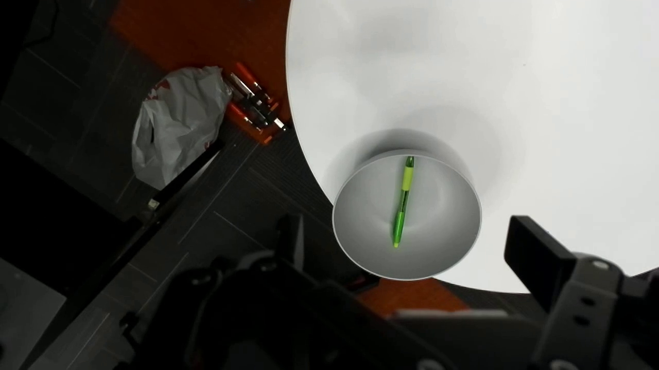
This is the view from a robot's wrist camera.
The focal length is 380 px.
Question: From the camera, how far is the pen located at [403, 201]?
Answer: 48 cm

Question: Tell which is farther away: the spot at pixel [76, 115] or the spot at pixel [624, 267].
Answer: the spot at pixel [76, 115]

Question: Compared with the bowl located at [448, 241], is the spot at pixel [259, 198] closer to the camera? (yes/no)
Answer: no

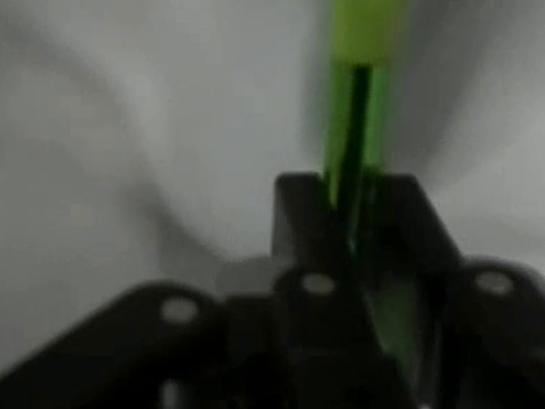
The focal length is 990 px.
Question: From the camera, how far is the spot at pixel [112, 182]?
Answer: 18 cm

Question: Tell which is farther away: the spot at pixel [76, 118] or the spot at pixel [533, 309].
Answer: the spot at pixel [76, 118]

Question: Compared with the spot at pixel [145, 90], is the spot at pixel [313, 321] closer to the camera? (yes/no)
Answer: yes

